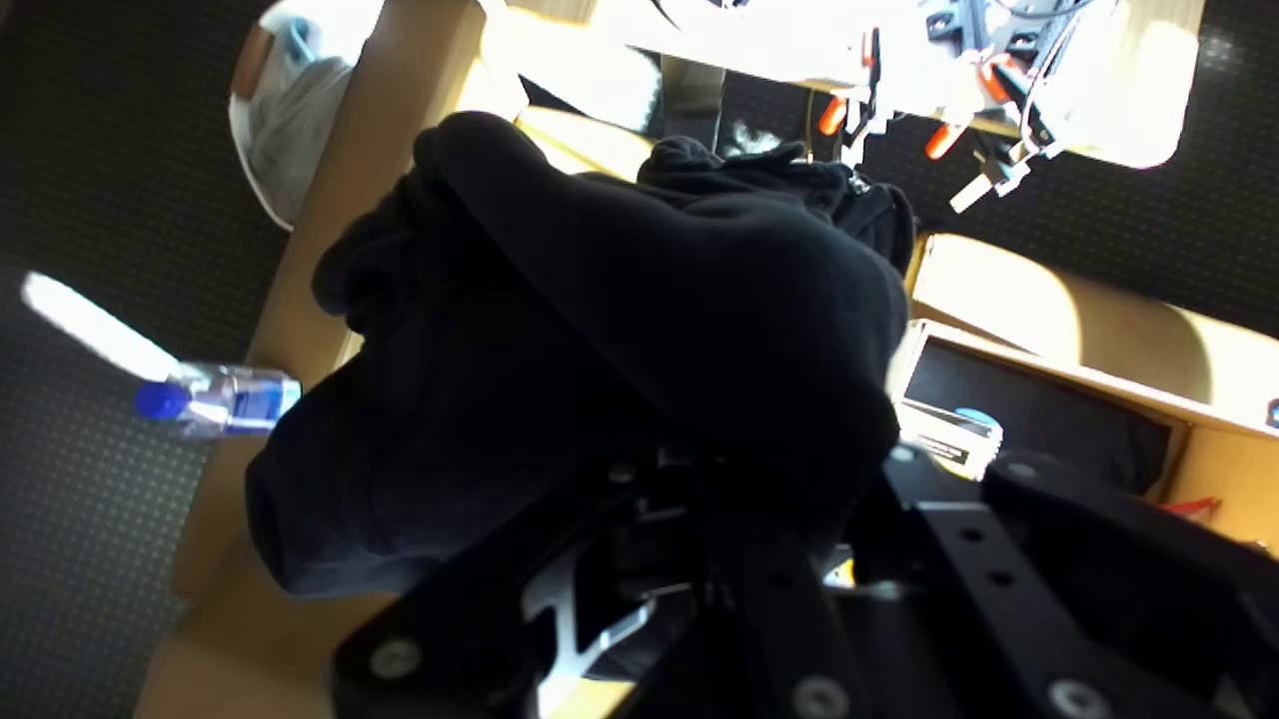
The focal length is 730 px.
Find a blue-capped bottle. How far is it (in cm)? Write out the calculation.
Position in the image: (220, 400)
Opposite edges: (218, 363), (218, 435)
Apparent size = 435 - 363 = 72 px
Physical size ≈ 6.3 cm
Distance from the camera = focal length * physical size / apparent size = 730 * 6.3 / 72 = 63.9 cm
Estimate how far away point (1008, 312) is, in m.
0.97
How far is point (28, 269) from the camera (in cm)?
132.0
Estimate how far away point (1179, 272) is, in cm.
124.7
